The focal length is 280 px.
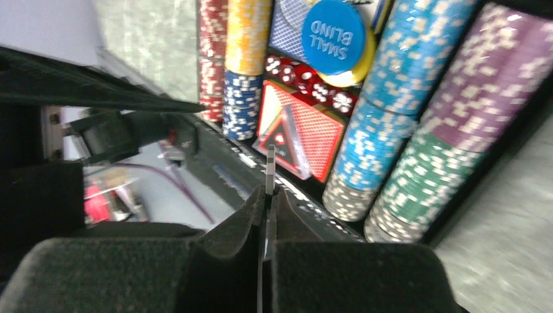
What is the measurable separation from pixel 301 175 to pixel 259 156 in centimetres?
5.4

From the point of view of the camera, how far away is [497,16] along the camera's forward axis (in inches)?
4.95

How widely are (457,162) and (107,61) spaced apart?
717 millimetres

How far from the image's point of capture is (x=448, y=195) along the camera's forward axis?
7.02 inches

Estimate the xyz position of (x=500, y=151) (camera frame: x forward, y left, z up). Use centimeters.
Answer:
(17.8, -13.9, 0.2)

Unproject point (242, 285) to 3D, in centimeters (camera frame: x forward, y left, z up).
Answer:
(5.5, 0.8, -2.5)

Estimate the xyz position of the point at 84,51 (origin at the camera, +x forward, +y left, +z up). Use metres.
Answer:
(0.622, 0.438, 0.231)

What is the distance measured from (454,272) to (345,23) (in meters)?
0.221

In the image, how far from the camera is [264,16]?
23.5 cm

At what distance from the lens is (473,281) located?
0.229 metres

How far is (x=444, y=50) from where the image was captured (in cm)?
15.2

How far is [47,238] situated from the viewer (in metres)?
0.146

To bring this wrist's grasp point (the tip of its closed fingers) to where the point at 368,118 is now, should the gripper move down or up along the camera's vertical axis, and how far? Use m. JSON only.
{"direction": "up", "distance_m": 0.043}

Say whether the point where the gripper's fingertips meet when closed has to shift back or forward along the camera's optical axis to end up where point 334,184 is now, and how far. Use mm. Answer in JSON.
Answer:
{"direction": "forward", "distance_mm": 83}

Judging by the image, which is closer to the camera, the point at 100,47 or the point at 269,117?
the point at 269,117

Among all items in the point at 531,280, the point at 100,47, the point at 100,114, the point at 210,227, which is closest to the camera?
the point at 531,280

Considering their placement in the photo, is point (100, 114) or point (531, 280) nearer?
point (531, 280)

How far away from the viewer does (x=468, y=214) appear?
0.213 m

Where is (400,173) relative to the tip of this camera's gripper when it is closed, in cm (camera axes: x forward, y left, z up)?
(4.2, -8.6, 0.6)

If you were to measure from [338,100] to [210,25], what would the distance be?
14.4 centimetres

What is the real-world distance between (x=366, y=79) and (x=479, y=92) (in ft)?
0.213

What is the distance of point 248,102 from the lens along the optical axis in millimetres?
284

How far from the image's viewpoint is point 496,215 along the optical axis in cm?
19.9

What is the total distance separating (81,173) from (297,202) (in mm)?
235

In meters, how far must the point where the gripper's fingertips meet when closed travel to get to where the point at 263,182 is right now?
0.238

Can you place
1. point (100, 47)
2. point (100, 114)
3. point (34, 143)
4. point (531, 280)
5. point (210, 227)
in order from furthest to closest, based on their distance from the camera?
point (100, 47)
point (210, 227)
point (100, 114)
point (531, 280)
point (34, 143)

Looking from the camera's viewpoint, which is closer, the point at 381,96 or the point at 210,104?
the point at 381,96
